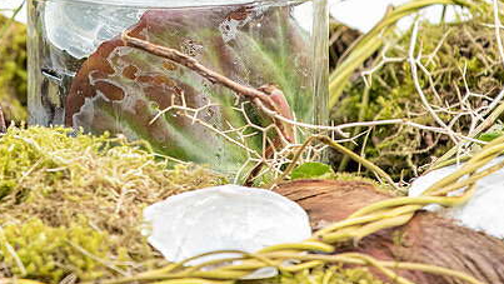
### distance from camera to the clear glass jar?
74.1cm

